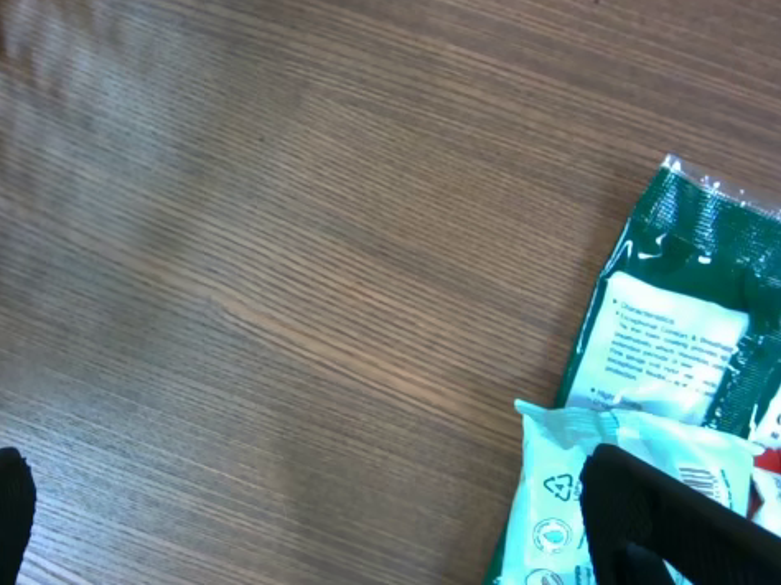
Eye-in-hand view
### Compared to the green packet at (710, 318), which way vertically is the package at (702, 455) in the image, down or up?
Down

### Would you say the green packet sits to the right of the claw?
Yes

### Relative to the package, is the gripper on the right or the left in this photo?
Left

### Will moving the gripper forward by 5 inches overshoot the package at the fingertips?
Yes

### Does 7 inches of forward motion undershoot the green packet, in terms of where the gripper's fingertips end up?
No

